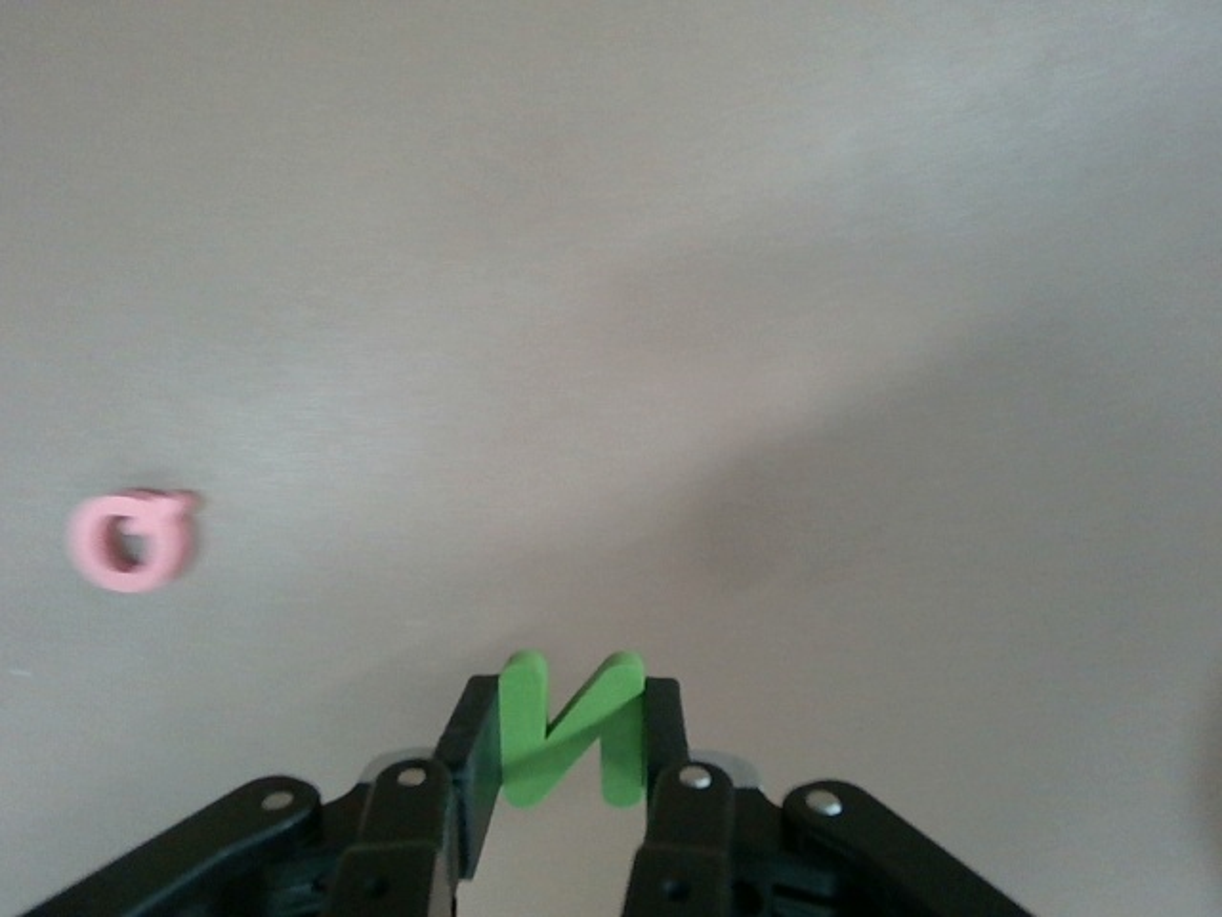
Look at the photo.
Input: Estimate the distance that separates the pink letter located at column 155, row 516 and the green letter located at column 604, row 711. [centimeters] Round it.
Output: Straight line: 17 cm.
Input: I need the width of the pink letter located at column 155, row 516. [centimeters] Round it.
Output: Somewhere near 4 cm.
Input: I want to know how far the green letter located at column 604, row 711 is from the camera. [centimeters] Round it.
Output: Roughly 15 cm from the viewpoint.
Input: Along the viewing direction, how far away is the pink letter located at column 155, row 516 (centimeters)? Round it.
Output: 23 cm, roughly.
